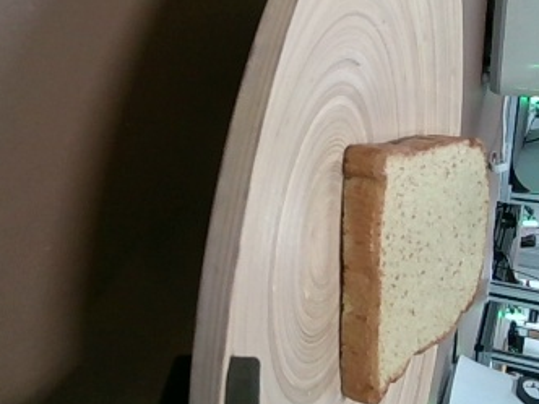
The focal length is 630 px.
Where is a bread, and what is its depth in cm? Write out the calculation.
Location: (416, 193)
Edges: (414, 353), (416, 139)
Span in the image = √((416 - 414)² + (353 - 139)²) = 214 px
Real span ≈ 10.0 cm
Depth = focal length × real span / span in the image = 630 × 10.0 / 214 = 29.4 cm
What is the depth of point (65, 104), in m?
0.13
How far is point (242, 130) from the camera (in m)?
0.13
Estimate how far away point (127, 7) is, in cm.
14.8
